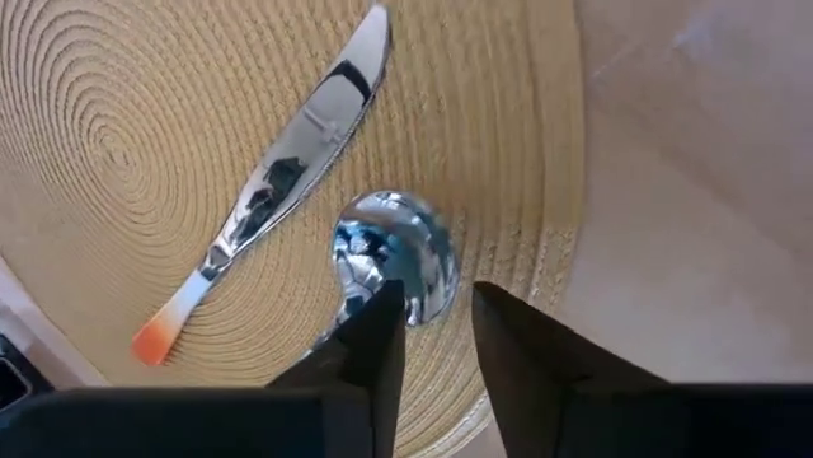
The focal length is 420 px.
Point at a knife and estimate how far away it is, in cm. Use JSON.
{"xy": [302, 152], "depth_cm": 13.7}
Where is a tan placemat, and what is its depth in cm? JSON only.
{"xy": [154, 89], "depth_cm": 15.6}
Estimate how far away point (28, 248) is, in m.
0.256
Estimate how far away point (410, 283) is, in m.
0.133
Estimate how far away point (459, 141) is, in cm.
11.4
